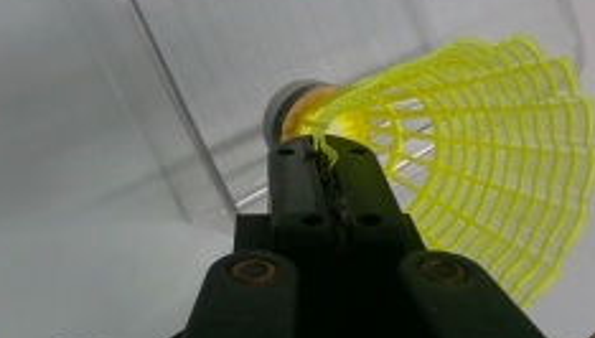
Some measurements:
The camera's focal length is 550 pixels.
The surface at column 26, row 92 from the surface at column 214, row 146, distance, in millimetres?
77 millimetres

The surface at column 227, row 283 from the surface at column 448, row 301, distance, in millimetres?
28 millimetres

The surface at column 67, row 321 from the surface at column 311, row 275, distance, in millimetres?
165 millimetres

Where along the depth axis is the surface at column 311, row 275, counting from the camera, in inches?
3.4 inches

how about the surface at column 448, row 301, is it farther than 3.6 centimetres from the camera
yes

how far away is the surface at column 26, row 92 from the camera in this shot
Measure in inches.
8.0 inches

